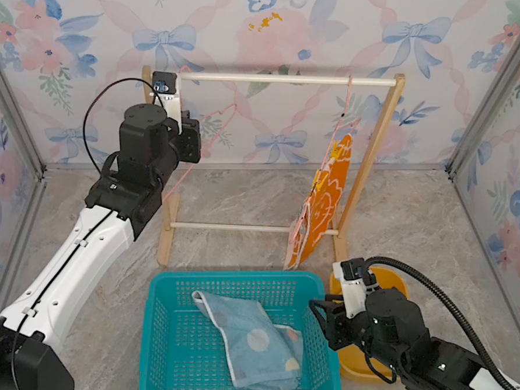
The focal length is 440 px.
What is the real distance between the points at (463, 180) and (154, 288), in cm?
93.5
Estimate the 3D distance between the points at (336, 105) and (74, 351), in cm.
84.7
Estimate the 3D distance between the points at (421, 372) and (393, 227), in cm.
58.6
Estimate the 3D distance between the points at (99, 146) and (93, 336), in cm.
54.1
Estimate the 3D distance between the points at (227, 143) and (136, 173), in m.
0.651
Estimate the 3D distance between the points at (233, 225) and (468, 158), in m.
0.685
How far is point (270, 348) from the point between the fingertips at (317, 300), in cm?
14.3
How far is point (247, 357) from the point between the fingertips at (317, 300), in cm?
18.0
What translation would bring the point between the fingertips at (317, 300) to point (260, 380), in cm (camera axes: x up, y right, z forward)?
-15.6, -10.5, 2.5
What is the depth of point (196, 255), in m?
1.050
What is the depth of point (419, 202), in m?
1.163
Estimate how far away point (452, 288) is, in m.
0.997
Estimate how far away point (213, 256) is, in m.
1.050
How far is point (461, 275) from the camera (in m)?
1.015
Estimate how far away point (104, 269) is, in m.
0.530
